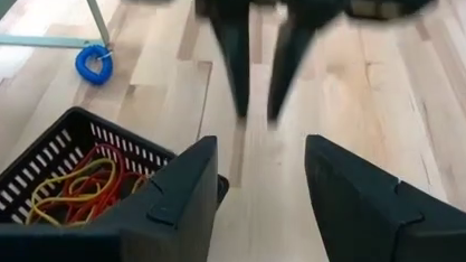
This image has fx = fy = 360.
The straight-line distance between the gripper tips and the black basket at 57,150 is 249 mm.
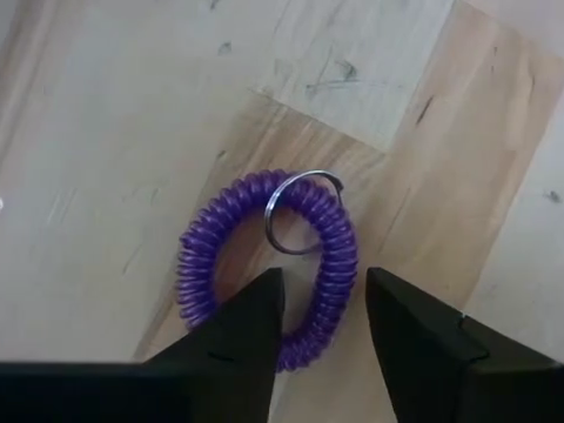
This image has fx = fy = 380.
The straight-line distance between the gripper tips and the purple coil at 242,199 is 35 mm.
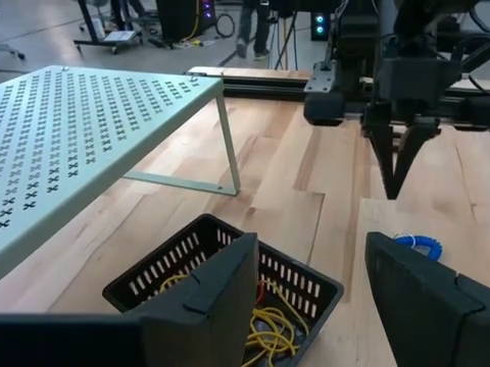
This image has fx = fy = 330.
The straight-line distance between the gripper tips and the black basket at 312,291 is 170 mm.
